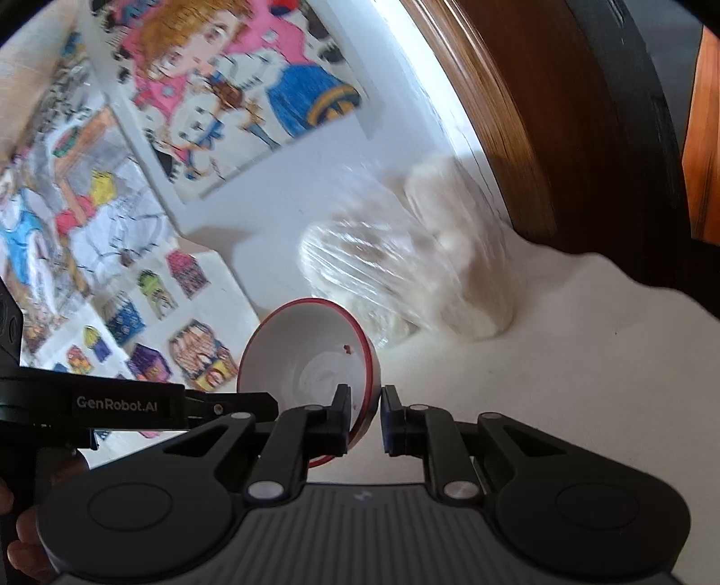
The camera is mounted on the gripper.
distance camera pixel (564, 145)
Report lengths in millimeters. I'd say 291 millimeters.
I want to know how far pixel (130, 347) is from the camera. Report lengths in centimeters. Somewhere near 37 centimeters.
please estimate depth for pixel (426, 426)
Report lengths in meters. I'd say 0.09 meters.
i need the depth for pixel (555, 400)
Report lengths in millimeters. 192 millimeters.
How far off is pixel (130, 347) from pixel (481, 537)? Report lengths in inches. Looks like 18 inches.
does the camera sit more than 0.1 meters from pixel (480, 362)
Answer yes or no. Yes.
